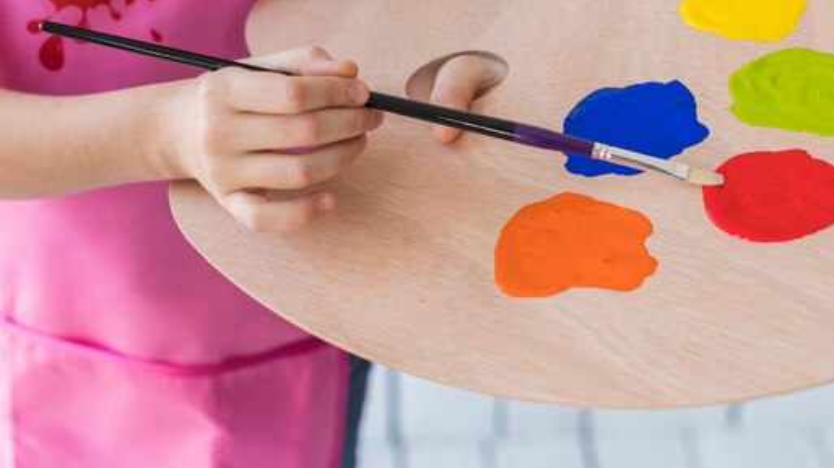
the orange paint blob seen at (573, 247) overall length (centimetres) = 5.5
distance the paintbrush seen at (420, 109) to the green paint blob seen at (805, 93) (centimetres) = 15.6
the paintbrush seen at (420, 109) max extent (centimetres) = 26.1
